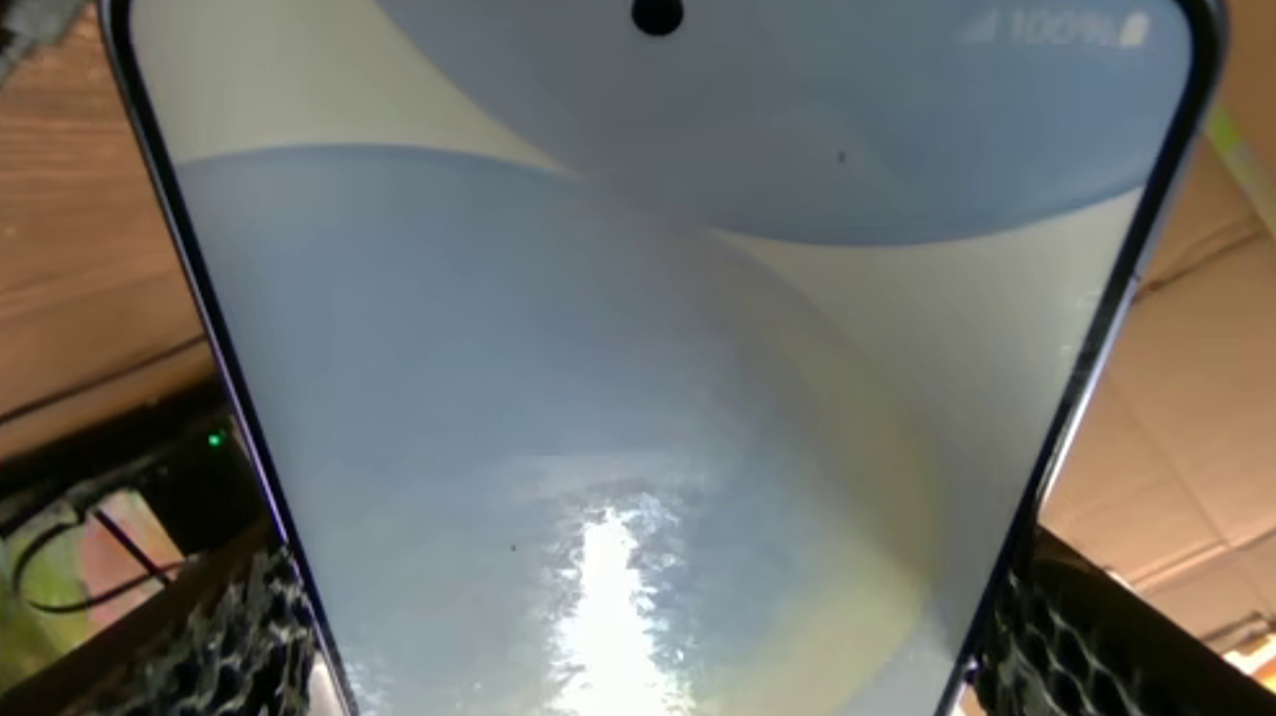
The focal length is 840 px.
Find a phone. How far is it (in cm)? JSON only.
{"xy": [666, 186], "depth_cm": 6.1}
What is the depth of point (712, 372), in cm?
7.0
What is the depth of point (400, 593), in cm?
8.6
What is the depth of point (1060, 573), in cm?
7.9
